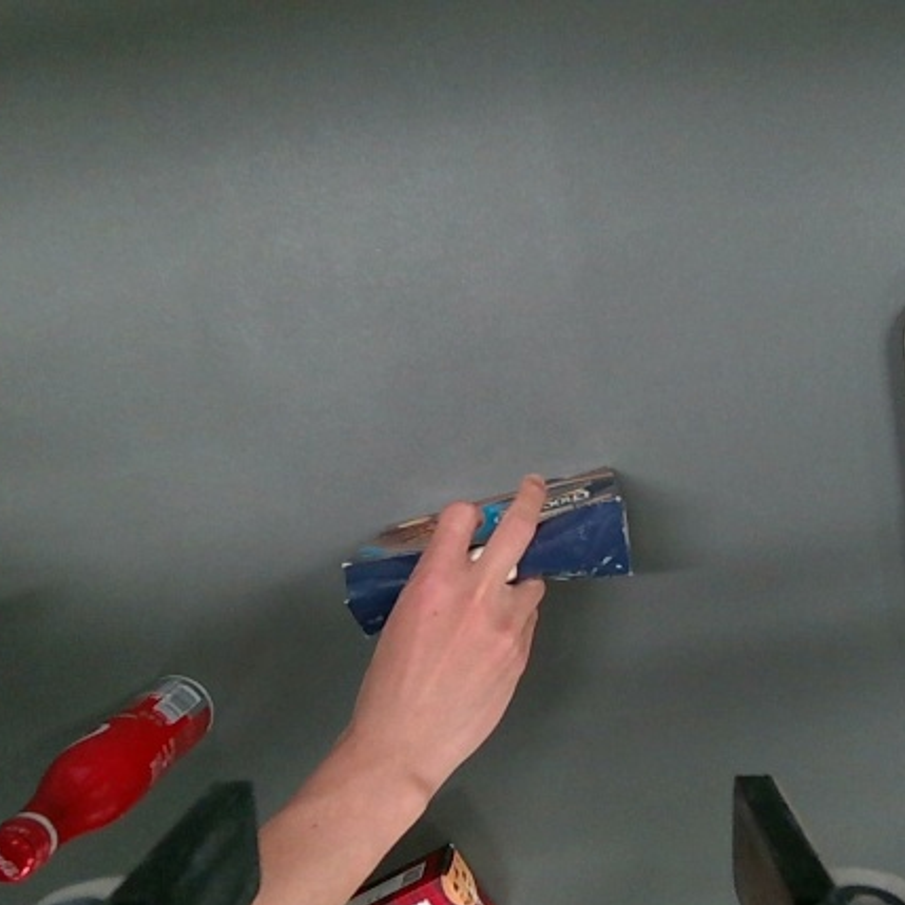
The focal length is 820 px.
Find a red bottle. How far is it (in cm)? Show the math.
Pixel: (93, 781)
Endpoints: (68, 749), (121, 815)
Apparent span = √((121 - 68)² + (815 - 749)²) = 85 px
Actual span ≈ 4.8 cm
Distance = focal length · actual span / apparent span = 820 · 4.8 / 85 = 46.3 cm
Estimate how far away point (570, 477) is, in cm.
52.4
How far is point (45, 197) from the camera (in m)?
0.493
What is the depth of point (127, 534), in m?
0.533
